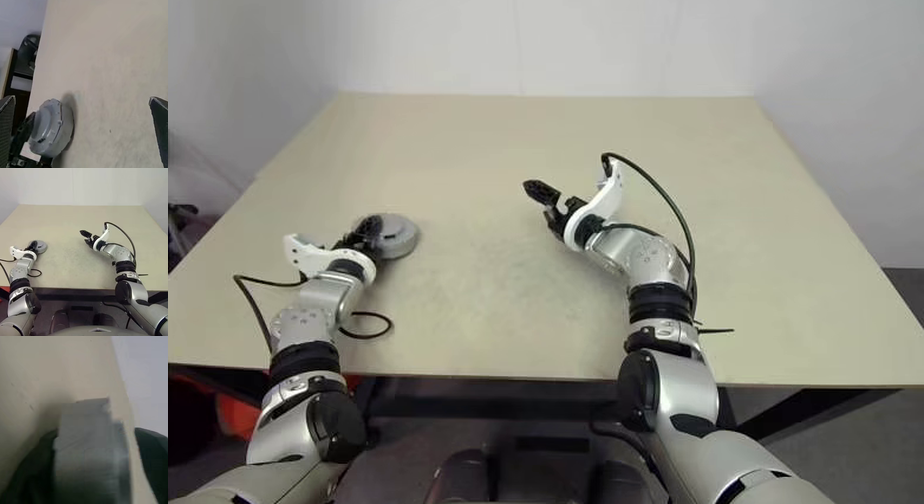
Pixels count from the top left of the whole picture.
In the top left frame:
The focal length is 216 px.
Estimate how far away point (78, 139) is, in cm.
29.3
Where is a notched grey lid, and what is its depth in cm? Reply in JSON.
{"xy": [49, 126], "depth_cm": 30.9}
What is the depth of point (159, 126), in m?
0.10
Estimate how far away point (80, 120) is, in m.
0.30
